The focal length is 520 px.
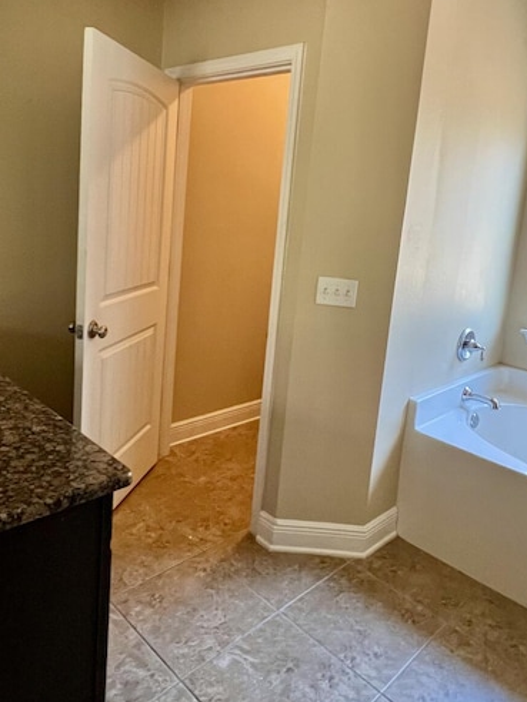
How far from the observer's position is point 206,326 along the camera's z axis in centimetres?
305

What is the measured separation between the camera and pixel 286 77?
9.87 feet

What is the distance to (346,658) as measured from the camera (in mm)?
1806

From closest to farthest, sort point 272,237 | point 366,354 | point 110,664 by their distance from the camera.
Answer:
point 110,664, point 366,354, point 272,237

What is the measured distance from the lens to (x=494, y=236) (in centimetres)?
257

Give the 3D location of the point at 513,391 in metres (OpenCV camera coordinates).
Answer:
(1.37, 0.20, 2.87)

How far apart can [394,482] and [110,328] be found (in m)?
1.37

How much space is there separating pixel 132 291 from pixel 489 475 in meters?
1.64

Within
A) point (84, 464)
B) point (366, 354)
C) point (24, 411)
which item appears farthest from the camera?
point (366, 354)

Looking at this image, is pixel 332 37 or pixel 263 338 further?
pixel 263 338

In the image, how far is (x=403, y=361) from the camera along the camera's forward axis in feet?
7.05

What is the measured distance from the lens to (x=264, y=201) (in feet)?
10.2

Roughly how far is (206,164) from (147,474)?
1648 millimetres

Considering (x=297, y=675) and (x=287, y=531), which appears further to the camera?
(x=287, y=531)

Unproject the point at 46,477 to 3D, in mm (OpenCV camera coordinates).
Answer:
(-392, 221, 994)

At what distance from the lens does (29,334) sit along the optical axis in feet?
7.28

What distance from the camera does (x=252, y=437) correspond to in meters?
3.32

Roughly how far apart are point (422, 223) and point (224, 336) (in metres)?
1.52

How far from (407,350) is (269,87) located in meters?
1.82

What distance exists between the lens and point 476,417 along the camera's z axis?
99.9 inches

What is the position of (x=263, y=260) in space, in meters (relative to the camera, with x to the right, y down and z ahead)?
(0.00, -0.59, 3.24)

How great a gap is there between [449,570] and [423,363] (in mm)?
836

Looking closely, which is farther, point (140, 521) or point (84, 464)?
point (140, 521)
